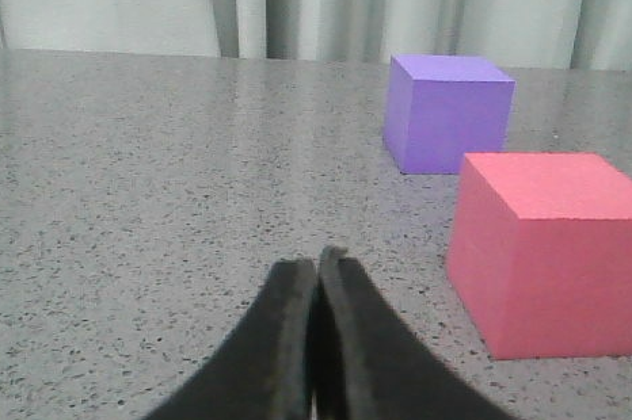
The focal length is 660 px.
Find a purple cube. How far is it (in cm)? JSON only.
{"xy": [446, 103], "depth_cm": 38.7}
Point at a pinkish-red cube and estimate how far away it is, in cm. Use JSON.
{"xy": [562, 245], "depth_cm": 23.2}
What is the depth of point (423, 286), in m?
0.290
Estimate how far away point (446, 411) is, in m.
0.070
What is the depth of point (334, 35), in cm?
66.8
